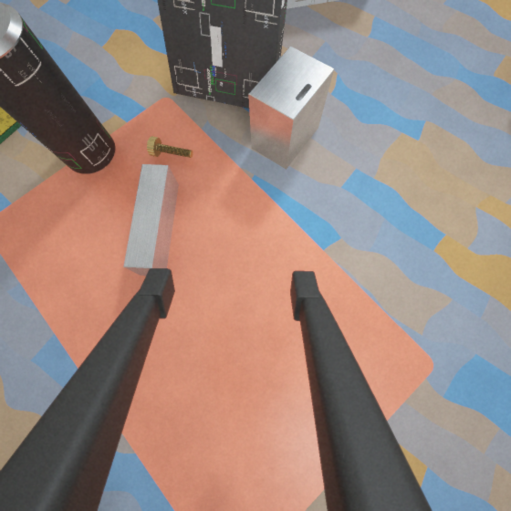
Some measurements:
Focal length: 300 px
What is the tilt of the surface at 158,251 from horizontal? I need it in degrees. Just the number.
88

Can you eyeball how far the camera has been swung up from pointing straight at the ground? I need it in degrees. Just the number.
15

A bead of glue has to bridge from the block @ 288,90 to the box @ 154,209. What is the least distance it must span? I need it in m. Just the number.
0.085

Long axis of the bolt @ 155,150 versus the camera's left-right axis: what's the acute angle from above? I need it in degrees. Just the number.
13

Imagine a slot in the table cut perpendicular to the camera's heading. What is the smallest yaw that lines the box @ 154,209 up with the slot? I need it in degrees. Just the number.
86

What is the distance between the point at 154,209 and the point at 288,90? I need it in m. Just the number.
0.148

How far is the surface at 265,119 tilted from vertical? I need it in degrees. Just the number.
0

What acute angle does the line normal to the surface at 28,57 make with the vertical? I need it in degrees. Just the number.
90

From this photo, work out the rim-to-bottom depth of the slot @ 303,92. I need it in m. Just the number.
0.008

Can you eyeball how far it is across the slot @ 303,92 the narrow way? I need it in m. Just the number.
0.006

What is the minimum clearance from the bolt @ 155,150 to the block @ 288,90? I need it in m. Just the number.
0.060

